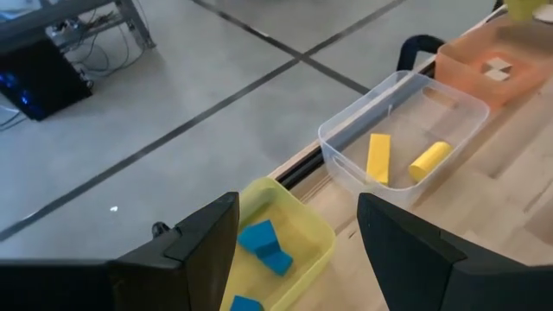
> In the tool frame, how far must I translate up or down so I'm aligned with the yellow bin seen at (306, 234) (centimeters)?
down: 16.1 cm
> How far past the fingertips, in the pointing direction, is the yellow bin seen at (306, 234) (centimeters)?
about 21.1 cm
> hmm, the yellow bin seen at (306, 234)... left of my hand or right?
right
